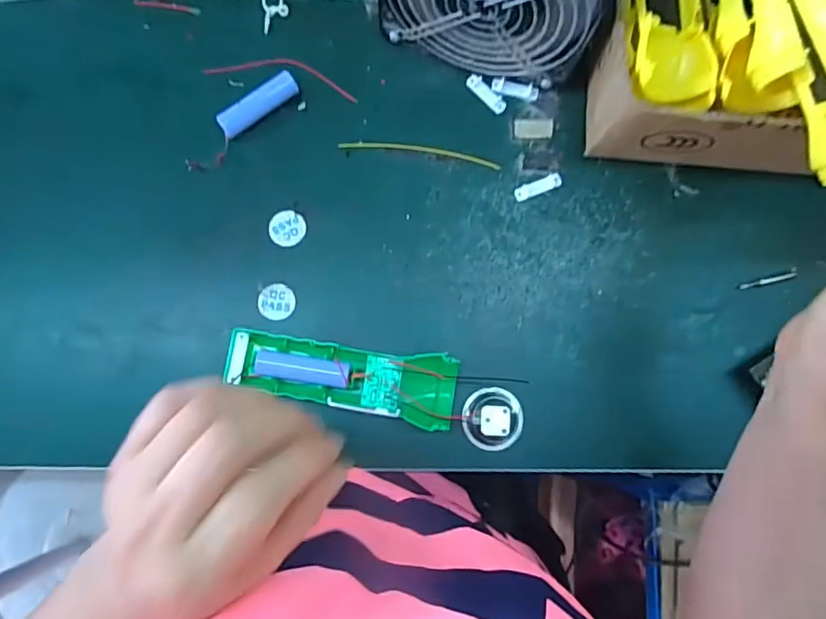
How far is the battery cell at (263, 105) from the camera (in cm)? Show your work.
Endpoints: (220, 130), (295, 79)
Physical span ≈ 7.0 cm
Span in the image = √((295 − 220)² + (130 − 79)²) = 91 px
Focal length ≈ 550 px
Depth = focal length × physical span ÷ span in the image = 550 × 7.0 ÷ 91 = 42.3 cm
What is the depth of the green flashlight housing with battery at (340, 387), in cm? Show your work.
Endpoints: (226, 363), (454, 396)
Physical span ≈ 16.5 cm
Span in the image = √((454 − 226)² + (396 − 363)²) = 230 px
Depth = focal length × physical span ÷ span in the image = 550 × 16.5 ÷ 230 = 39.5 cm
